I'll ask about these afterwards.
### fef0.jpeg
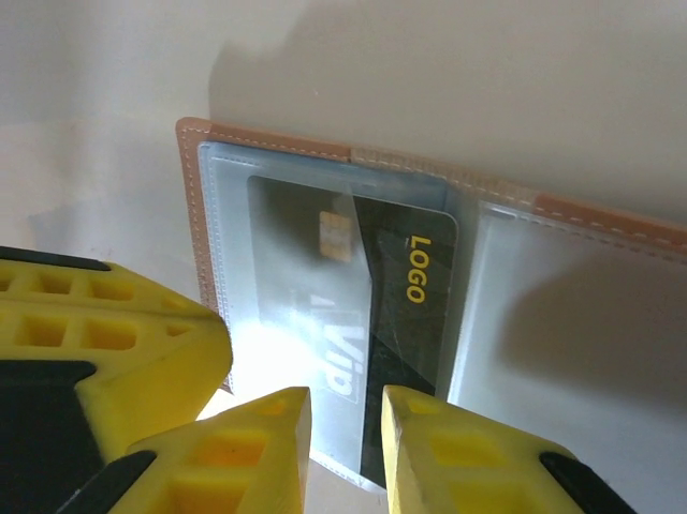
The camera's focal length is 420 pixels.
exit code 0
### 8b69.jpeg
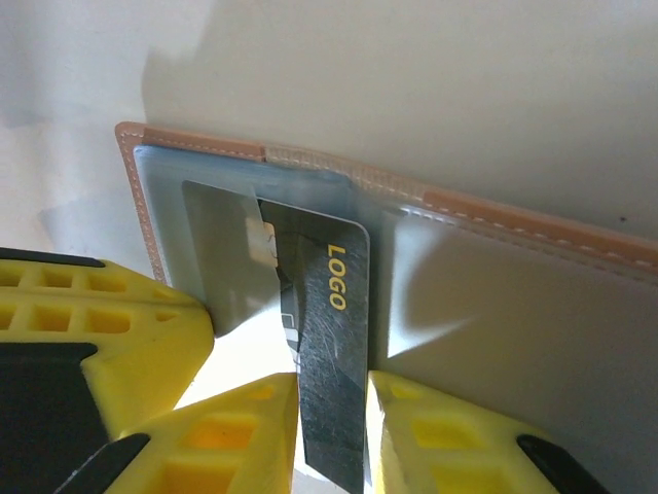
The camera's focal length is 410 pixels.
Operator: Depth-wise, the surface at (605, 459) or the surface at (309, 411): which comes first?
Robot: The surface at (605, 459).
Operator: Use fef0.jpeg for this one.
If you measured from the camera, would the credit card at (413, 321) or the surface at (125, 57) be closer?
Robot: The credit card at (413, 321).
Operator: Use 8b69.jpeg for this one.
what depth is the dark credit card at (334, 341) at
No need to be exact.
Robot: 9cm.
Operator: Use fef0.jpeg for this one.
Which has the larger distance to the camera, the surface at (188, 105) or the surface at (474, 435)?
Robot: The surface at (188, 105).
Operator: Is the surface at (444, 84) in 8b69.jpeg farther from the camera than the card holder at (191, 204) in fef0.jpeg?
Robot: No.
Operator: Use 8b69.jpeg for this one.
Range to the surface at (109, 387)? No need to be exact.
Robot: 9cm.
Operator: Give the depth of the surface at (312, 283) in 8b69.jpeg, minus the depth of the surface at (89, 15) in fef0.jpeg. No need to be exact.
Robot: -4cm.
